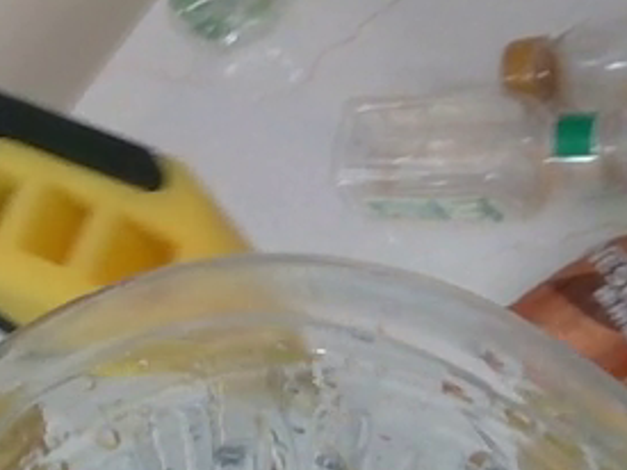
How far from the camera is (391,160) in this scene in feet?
1.519

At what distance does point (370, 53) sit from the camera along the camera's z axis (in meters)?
0.563

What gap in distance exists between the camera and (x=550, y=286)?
15.58 inches

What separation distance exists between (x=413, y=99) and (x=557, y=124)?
3.25 inches

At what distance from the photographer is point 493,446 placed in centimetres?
6.8

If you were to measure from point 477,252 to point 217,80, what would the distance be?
23.8cm

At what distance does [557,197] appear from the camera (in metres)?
0.460

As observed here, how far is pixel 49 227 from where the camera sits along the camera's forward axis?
12.4cm

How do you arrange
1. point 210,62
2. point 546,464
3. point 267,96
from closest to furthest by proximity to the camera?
1. point 546,464
2. point 267,96
3. point 210,62

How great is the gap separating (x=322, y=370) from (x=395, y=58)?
498 mm

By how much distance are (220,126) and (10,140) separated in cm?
47.8

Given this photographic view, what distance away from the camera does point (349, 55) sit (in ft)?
1.869

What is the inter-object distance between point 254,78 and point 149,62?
105 mm

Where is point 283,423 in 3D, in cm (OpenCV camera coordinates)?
(-0.2, 1.4, 6.9)

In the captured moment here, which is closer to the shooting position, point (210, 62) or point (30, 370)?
point (30, 370)

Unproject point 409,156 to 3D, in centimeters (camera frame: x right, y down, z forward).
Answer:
(4.9, -4.1, 46.1)

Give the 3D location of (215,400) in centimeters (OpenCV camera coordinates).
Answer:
(-0.8, 1.2, 7.0)

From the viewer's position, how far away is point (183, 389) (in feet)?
0.230

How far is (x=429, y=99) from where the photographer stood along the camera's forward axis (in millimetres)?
478

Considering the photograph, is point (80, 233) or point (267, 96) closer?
point (80, 233)

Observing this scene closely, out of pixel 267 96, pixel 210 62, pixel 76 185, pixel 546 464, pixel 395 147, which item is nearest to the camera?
pixel 546 464
